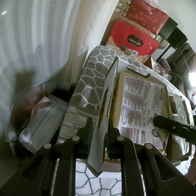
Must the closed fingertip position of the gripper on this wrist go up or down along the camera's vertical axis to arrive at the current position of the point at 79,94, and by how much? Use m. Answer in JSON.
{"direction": "up", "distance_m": 0.043}

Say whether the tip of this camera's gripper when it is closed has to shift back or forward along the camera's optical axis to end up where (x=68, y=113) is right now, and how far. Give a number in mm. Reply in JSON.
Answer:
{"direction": "forward", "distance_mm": 31}

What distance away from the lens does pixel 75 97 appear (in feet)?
0.588

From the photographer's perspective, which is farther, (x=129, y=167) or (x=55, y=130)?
(x=55, y=130)

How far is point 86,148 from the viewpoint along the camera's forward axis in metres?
0.073

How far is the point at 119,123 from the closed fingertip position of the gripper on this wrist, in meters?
0.031

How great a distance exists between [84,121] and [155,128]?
0.409 feet

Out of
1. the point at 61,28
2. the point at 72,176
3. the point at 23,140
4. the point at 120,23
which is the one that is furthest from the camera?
the point at 120,23

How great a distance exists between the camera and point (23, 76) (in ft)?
0.719

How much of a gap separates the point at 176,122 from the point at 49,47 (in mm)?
365

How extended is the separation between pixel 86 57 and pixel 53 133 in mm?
357

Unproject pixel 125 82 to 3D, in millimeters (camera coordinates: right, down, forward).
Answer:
(50, -29, 166)

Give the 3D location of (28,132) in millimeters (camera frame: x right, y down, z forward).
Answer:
(-328, 161, 324)

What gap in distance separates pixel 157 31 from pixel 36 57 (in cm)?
73.7

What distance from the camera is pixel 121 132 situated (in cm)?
12.7

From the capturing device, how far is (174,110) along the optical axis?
0.161 metres

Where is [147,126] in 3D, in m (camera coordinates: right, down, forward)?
(0.081, 0.047, 0.134)

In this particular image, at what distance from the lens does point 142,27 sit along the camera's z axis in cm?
44.1

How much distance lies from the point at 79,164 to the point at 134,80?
17.8cm

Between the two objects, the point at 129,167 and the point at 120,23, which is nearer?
the point at 129,167

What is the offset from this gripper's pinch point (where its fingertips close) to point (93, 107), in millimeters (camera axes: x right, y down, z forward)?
(-9, -18, 46)

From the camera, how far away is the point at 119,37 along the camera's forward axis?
0.482 metres

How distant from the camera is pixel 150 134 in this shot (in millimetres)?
127

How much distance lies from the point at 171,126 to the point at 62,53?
36.8cm

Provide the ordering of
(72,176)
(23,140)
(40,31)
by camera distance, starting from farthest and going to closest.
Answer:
(23,140) > (40,31) > (72,176)

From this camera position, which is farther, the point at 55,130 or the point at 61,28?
the point at 55,130

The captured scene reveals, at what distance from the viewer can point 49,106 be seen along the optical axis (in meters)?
0.434
